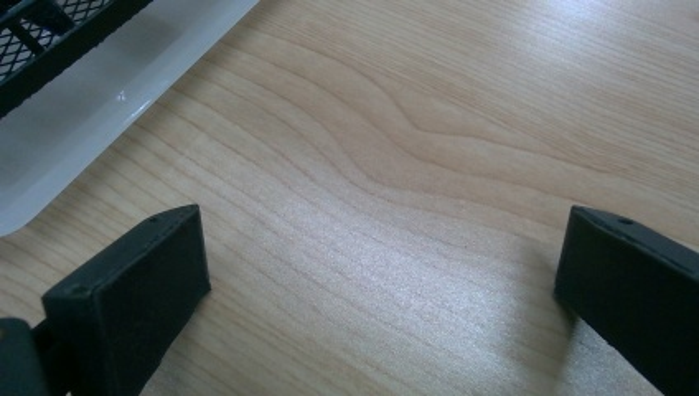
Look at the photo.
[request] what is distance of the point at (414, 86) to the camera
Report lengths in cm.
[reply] 14.8 cm, roughly.
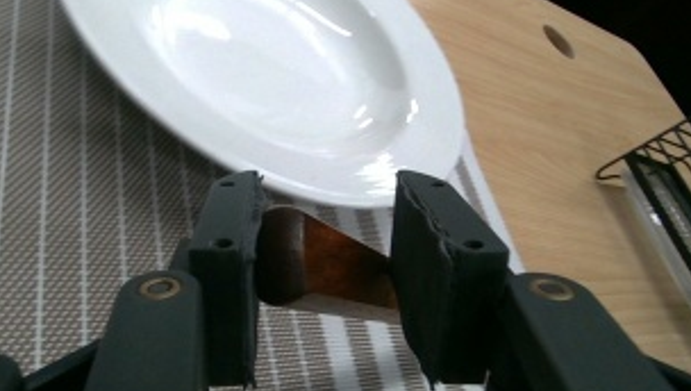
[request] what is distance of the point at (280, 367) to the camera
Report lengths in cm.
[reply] 17.6 cm, roughly.
